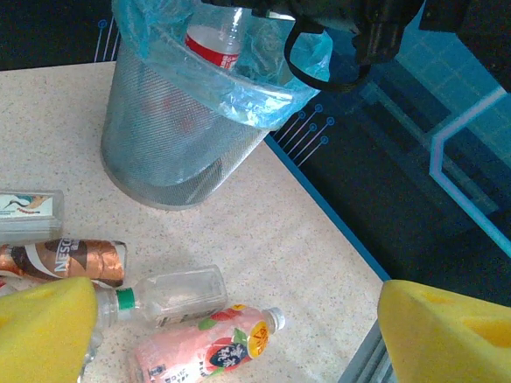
> left or right: which way does the brown bottle @ (60, 261) go to reach the pink bottle @ (205, 348)?
right
> In this photo, is the gripper on the left or the right side of the red label @ (208, 52)?
right
> Picture-wise, does getting the red label @ (208, 52) to the brown bottle @ (60, 261) require moving it down or up?
down
